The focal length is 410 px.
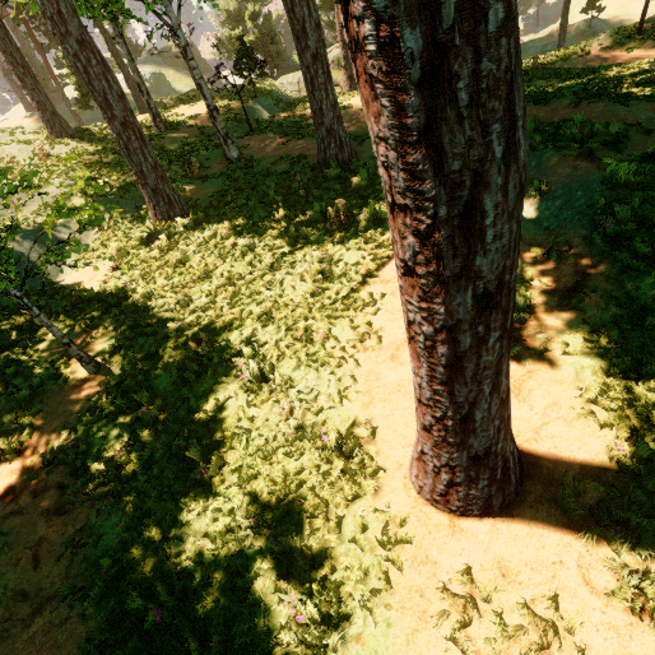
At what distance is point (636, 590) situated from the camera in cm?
402

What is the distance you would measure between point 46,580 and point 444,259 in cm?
727

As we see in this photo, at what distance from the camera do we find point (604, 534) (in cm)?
451

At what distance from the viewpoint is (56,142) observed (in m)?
21.2

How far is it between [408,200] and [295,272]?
807 centimetres

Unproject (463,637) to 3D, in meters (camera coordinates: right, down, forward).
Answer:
(1.40, 3.22, 4.21)

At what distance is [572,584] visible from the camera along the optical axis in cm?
426

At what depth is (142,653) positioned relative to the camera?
492cm

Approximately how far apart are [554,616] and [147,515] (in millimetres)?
5530

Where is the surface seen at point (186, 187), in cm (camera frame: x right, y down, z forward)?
(-572, -564, 1648)

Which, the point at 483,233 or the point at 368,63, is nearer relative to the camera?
the point at 368,63

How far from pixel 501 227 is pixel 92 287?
40.7 ft

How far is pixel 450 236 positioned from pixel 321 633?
4.58m

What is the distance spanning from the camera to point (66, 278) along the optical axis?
13437mm

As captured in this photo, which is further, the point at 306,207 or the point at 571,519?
the point at 306,207

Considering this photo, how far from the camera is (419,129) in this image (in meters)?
2.17

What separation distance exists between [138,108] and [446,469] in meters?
35.9

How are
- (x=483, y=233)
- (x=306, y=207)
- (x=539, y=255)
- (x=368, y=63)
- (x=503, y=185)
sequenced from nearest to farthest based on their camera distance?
(x=368, y=63) → (x=503, y=185) → (x=483, y=233) → (x=539, y=255) → (x=306, y=207)

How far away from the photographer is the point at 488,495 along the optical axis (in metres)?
4.74

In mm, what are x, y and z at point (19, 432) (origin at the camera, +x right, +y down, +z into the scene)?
(-6382, 2182, 8292)

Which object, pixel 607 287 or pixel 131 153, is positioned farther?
pixel 131 153

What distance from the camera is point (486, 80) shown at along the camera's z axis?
206 centimetres

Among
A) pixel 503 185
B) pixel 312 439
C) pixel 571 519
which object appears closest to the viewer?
pixel 503 185
